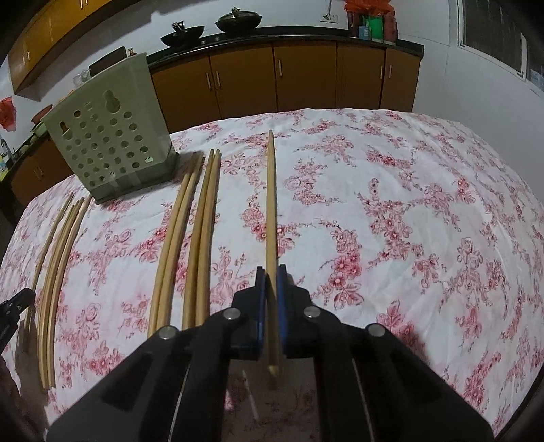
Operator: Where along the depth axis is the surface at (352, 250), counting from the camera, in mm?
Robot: 137 mm
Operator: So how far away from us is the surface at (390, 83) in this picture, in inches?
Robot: 43.2 in
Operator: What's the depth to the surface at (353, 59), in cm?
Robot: 97.3 cm
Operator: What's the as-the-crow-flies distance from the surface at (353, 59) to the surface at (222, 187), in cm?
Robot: 141.7 cm
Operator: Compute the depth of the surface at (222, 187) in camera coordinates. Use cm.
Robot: 19.2 cm
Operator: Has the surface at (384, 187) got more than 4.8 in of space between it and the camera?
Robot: yes
